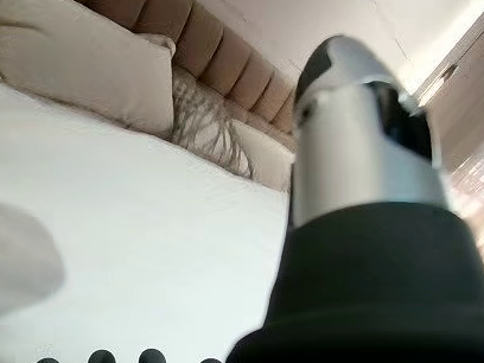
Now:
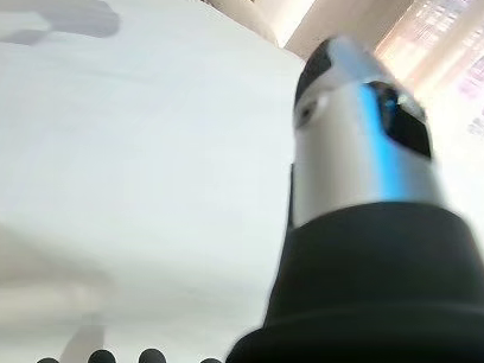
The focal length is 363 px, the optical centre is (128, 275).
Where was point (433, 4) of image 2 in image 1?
out of view
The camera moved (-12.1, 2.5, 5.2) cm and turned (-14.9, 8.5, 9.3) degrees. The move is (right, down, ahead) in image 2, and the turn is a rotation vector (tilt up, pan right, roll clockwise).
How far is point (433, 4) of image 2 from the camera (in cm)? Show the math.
Same point in image 1: out of view, so can't triangulate
Depth by eye ~ 179.4 cm
